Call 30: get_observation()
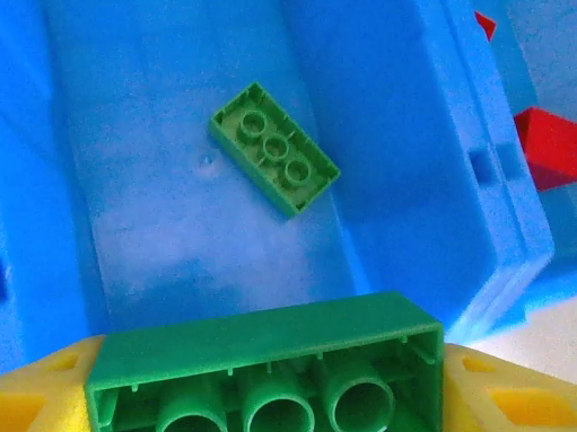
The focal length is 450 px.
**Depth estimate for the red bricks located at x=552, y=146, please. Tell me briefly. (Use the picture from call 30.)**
Looks like 246 millimeters.

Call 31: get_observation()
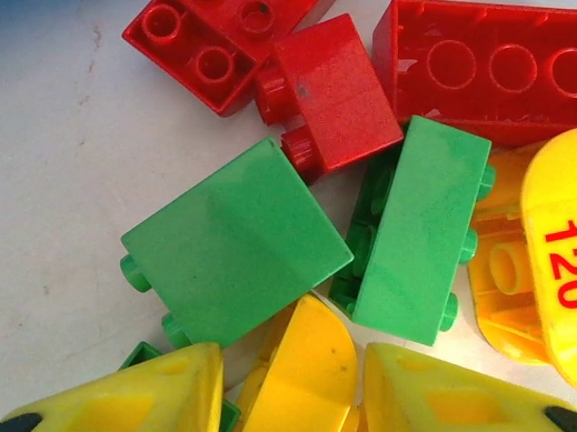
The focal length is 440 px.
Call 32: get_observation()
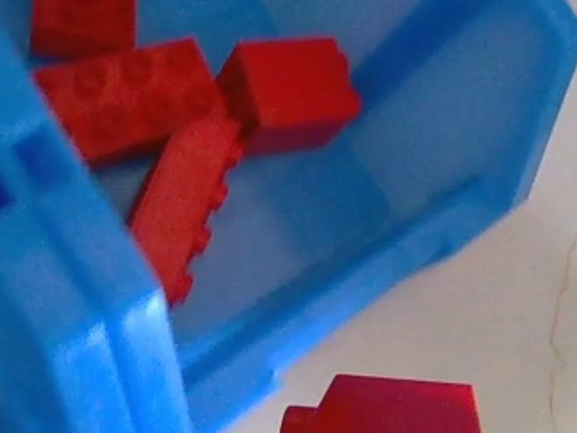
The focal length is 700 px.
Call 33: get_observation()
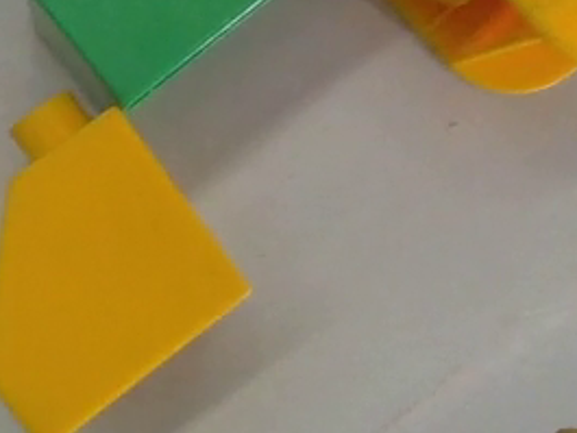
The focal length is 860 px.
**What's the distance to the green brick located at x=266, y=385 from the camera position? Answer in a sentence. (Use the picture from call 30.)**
The camera is 78 millimeters from the green brick located at x=266, y=385.

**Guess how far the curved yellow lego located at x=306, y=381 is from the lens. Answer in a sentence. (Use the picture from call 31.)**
Its depth is about 92 millimeters.

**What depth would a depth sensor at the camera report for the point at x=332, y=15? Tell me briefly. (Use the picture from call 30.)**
Approximately 201 millimeters.

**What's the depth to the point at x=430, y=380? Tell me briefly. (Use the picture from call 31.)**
Roughly 73 millimeters from the viewpoint.

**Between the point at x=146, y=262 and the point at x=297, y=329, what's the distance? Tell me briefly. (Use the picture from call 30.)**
Looks like 151 millimeters.

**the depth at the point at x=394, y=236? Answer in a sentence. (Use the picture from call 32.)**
The point at x=394, y=236 sits about 225 millimeters away.

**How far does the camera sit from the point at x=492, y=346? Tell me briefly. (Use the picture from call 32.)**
Somewhere near 284 millimeters.

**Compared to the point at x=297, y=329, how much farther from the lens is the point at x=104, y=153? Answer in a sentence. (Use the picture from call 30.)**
I'd say 136 millimeters.

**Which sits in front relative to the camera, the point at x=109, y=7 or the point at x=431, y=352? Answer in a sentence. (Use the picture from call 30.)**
The point at x=431, y=352 is closer.

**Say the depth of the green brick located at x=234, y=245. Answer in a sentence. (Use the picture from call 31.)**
It's about 92 millimeters away.

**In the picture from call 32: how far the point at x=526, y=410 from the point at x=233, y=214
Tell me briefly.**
Roughly 144 millimeters.

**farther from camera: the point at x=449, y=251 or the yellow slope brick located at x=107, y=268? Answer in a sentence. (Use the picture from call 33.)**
The point at x=449, y=251 is the more distant one.

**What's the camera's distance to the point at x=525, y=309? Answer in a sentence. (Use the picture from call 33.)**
It's about 152 millimeters away.

